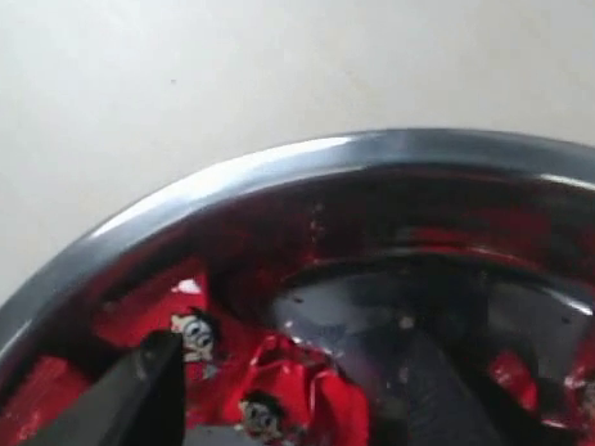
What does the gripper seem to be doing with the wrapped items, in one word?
Grasping

If I'm looking through this camera, how far away is pixel 501,350? (in centimetres) Roughly is fine. Answer in JSON.
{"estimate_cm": 14}

Tell me the distance from the camera to pixel 7,243. (in centimetres) Roughly is fine. Answer in JSON.
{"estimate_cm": 18}

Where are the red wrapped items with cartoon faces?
In the metal bowl

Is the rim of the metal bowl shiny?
Yes, the bowl's rim is shiny.

Between pixel 212,48 and the bowl seen at 279,165, which is further from where the shot was taken? Answer in JSON.
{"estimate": "pixel 212,48"}

